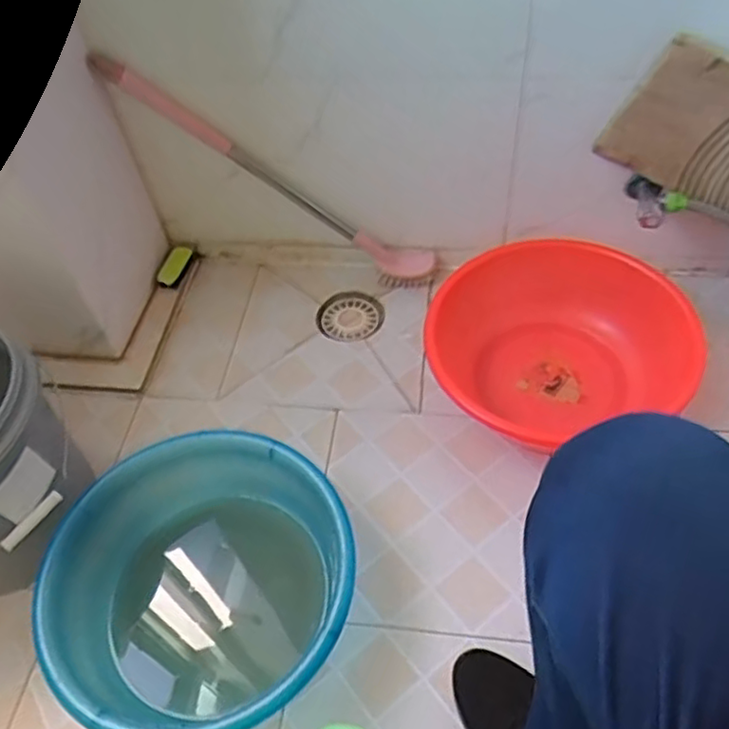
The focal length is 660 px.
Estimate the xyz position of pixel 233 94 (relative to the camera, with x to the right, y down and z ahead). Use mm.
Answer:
(-175, -359, 879)

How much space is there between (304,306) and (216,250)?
19.3 centimetres

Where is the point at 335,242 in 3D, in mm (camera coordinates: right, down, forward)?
(-46, -192, 1040)

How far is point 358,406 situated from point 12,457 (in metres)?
0.441

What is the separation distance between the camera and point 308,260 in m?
1.070

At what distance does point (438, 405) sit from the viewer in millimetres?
912

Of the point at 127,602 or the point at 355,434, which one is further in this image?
the point at 355,434

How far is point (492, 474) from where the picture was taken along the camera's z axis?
2.808 feet

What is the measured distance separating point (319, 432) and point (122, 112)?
525mm

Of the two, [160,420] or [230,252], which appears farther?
[230,252]

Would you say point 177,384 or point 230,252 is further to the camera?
point 230,252

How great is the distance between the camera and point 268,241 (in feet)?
3.581

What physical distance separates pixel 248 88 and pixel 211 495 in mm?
530

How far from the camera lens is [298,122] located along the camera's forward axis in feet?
2.991

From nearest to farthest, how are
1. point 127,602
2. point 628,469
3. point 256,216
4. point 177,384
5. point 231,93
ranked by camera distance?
point 628,469
point 127,602
point 231,93
point 177,384
point 256,216

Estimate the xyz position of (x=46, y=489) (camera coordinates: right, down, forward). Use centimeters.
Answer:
(-35.5, 13.9, 73.6)

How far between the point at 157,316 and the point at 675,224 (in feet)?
2.535

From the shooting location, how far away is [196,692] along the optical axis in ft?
7.906

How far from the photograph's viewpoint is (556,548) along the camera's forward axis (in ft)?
1.275

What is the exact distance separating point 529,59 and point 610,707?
805mm

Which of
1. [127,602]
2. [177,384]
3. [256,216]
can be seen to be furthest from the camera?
[256,216]

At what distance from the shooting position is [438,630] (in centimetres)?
75.2

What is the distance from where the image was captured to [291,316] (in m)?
1.026
